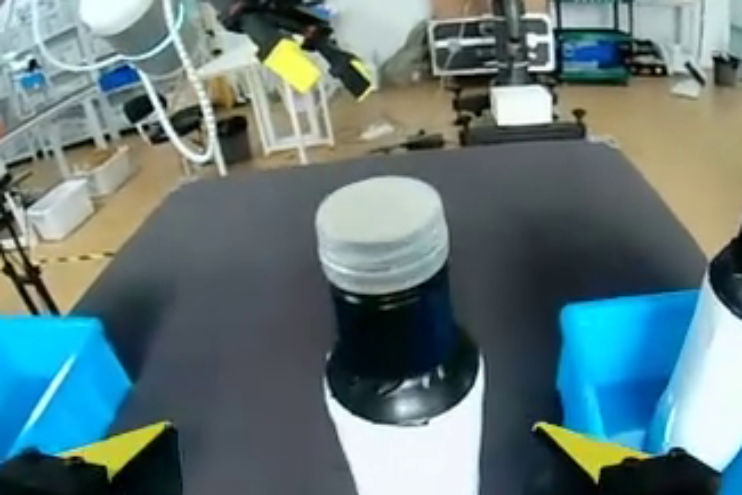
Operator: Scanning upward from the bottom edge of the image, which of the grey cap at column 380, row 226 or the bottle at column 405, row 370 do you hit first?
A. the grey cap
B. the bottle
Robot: B.
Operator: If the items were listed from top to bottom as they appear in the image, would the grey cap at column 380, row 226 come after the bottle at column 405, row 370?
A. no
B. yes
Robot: A.
